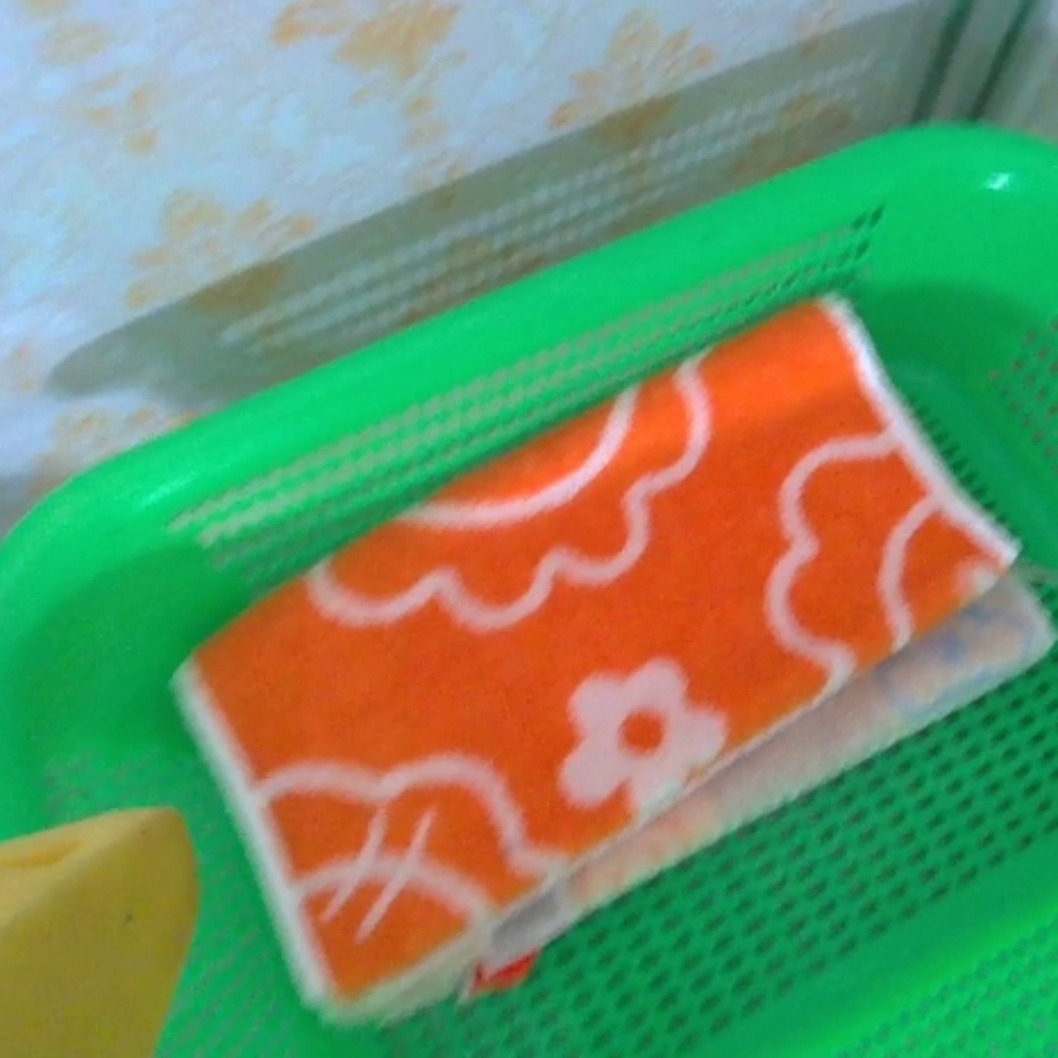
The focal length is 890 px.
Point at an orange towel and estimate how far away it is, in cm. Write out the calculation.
Position in the image: (498, 682)
Edges: (257, 862), (903, 411)
Apparent size = sqrt((903 - 257)^2 + (862 - 411)^2) = 788 px
Physical size ≈ 24.9 cm
Distance = focal length * physical size / apparent size = 890 * 24.9 / 788 = 28.1 cm
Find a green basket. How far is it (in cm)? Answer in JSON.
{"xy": [891, 920], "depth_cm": 28.9}
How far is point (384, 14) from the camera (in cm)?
22.8
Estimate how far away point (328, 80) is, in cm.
23.6
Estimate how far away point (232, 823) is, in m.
0.269
